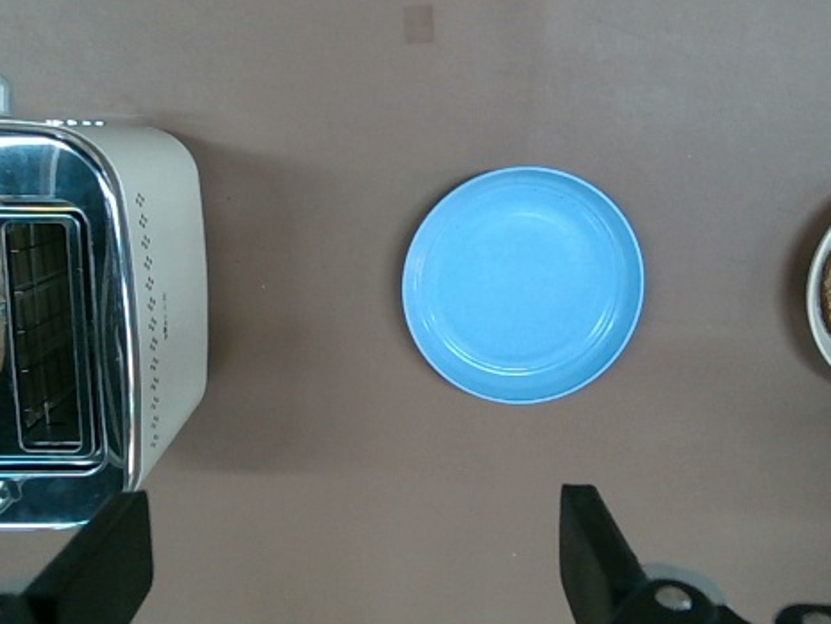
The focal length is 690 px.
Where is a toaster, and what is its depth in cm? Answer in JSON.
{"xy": [79, 211], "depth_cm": 39.1}
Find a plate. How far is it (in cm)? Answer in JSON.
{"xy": [524, 274], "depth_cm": 58.1}
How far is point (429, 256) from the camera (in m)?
0.570
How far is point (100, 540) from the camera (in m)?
0.126
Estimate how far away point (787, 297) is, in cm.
59.4
